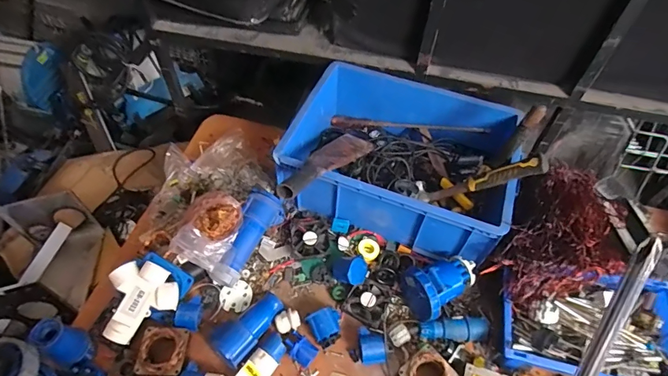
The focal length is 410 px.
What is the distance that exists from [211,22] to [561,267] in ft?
3.324

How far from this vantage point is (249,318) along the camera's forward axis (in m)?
0.777

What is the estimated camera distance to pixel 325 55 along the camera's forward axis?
106.7 centimetres

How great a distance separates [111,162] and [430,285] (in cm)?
114.2

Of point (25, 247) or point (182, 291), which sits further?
point (25, 247)

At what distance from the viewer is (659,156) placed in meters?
1.319

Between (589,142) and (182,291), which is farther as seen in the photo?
(589,142)

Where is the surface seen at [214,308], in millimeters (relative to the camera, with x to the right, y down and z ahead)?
(-242, 242, 819)

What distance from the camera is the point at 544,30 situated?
89.3 centimetres

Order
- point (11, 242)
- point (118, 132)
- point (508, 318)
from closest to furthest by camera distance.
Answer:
point (508, 318) → point (11, 242) → point (118, 132)

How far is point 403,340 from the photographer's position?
0.773 meters

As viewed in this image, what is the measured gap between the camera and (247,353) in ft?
2.436

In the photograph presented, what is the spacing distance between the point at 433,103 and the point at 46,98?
5.630 feet

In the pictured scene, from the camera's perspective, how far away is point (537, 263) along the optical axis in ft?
2.461

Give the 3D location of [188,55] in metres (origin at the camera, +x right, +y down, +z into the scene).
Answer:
(-0.640, -0.582, 1.791)

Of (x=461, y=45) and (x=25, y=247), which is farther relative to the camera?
(x=25, y=247)

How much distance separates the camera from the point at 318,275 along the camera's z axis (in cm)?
86.5

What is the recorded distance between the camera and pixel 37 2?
1.827 meters

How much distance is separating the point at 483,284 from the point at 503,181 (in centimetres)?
23.5

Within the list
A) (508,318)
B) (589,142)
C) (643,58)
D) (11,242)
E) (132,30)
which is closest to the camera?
(508,318)

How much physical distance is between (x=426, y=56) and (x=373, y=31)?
0.149 m

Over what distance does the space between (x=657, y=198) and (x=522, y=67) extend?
0.620m

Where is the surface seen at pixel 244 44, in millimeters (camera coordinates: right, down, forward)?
(-241, -386, 1092)
